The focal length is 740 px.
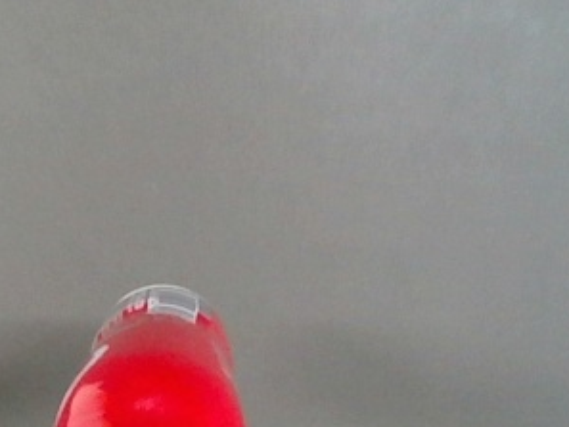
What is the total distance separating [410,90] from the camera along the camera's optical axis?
47.5 centimetres

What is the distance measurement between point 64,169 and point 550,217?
30.7 centimetres

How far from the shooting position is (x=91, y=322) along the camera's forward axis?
0.449 meters

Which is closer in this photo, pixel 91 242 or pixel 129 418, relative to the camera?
pixel 129 418

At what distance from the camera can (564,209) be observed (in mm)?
498

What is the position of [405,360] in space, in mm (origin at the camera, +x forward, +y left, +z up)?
(487, -76, -96)

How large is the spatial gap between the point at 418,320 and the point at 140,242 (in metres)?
0.185

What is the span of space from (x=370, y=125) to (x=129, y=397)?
336mm

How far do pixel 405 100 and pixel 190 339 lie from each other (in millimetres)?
311

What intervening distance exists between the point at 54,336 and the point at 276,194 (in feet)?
0.541

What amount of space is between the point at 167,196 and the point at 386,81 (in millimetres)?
151

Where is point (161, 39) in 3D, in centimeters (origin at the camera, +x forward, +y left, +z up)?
(44.6, 7.4, 10.4)

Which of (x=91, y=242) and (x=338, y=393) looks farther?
(x=338, y=393)

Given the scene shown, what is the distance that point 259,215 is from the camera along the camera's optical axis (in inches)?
18.26

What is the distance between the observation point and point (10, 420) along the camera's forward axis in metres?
0.443

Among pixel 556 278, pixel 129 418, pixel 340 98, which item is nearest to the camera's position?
pixel 129 418

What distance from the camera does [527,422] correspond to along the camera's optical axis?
1.657 feet

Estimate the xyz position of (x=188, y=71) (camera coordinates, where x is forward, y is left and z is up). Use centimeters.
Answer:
(45.0, 5.9, 8.5)

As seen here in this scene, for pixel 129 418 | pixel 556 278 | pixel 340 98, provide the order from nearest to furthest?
pixel 129 418
pixel 340 98
pixel 556 278

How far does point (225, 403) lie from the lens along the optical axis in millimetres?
173

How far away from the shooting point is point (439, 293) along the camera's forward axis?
0.488 meters

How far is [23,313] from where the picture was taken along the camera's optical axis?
1.446 ft

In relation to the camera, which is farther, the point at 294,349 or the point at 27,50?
the point at 294,349
